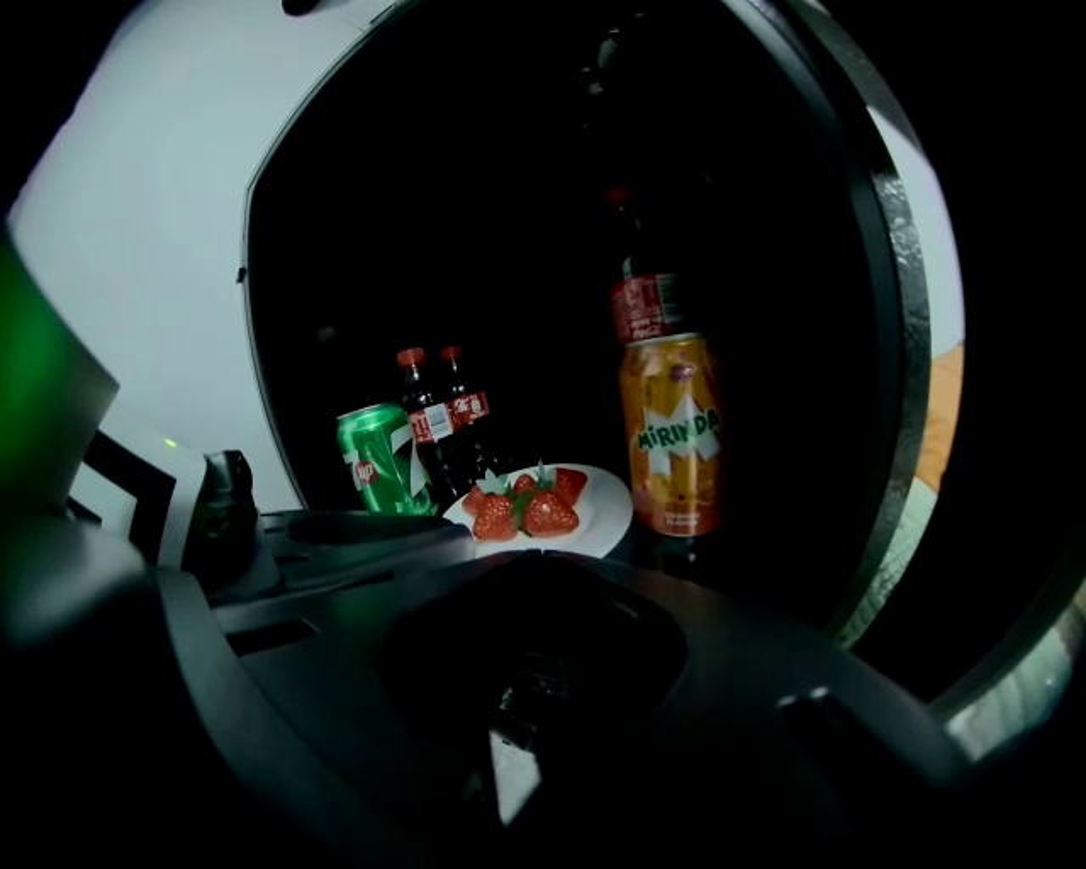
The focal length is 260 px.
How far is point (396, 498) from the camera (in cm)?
18.4
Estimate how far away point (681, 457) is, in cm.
11.5
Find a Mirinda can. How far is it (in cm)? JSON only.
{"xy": [669, 375], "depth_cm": 10.8}
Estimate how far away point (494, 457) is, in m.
0.314
